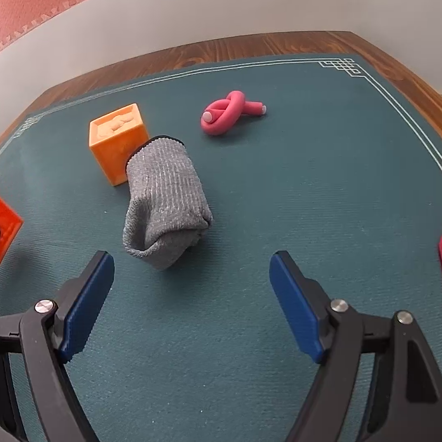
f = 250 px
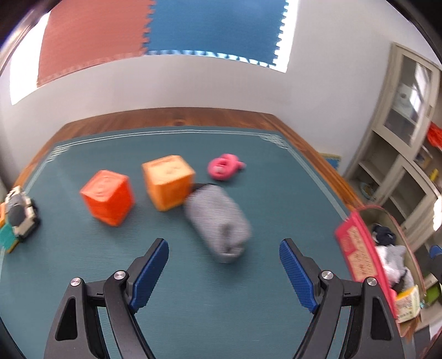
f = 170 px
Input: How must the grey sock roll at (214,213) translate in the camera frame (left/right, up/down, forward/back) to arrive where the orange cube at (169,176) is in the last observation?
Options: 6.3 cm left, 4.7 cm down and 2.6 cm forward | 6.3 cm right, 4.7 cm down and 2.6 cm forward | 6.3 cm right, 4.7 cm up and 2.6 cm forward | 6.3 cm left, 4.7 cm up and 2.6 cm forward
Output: 6.3 cm left, 4.7 cm up and 2.6 cm forward
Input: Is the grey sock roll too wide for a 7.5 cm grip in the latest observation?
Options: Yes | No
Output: No
